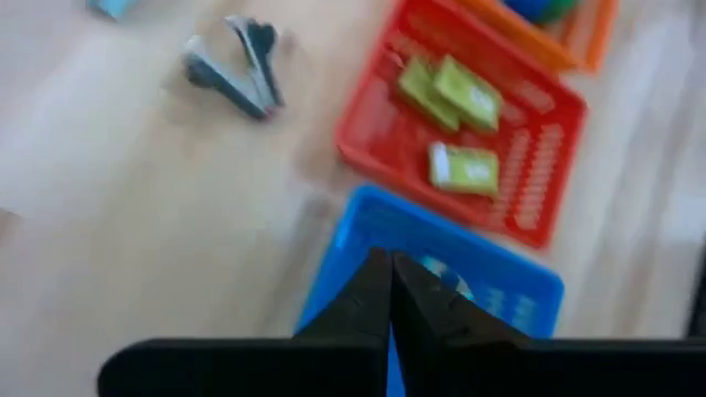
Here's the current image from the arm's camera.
Where along the depth axis is the spot at (417,171), counting from the camera?
11.3 inches.

What is the Euclidean distance between the spot at (137,336) and the spot at (55,53)?
7.2 inches.

What depth does the camera see the spot at (137,336) at?
8.7 inches.

How much farther from the camera is the spot at (523,17) than the spot at (47,55)?
3.2 inches.

I wonder if the spot at (55,53) is further away from the camera than the spot at (581,106).
No.

